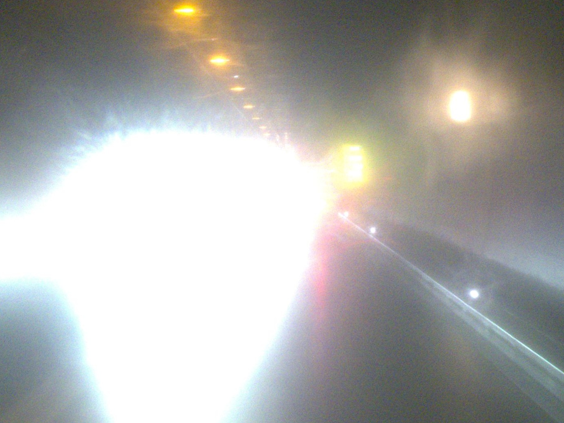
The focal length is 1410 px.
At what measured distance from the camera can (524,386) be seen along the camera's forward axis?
11.0 m

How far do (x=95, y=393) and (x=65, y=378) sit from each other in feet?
1.85

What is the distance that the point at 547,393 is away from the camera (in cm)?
1049

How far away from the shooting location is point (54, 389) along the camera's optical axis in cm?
1050

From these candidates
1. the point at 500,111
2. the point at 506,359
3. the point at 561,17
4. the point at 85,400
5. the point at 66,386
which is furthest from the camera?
the point at 500,111

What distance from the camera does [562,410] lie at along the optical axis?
9.76 meters

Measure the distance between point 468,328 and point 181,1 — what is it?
13762mm

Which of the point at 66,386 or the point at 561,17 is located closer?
the point at 66,386

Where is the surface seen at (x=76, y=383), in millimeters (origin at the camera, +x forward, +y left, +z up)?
(10919, 1580, -1313)

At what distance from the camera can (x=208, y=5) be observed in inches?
1067

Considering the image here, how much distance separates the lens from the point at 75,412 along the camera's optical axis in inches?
378

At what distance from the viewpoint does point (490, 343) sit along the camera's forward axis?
13980mm

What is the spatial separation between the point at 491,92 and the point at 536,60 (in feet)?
16.6

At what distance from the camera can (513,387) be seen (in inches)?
420

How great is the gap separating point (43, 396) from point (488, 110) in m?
17.4

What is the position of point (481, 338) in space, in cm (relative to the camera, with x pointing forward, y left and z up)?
(1390, -197, -125)

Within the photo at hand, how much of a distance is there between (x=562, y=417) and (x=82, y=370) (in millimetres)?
3985

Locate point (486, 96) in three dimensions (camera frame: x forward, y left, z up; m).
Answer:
(26.00, -3.78, 2.12)

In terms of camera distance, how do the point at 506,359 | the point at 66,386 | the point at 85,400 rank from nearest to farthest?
the point at 85,400 < the point at 66,386 < the point at 506,359

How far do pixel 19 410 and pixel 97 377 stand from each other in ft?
5.07

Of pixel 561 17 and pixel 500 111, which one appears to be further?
pixel 500 111

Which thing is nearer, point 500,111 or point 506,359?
point 506,359

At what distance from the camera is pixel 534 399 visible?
33.9ft
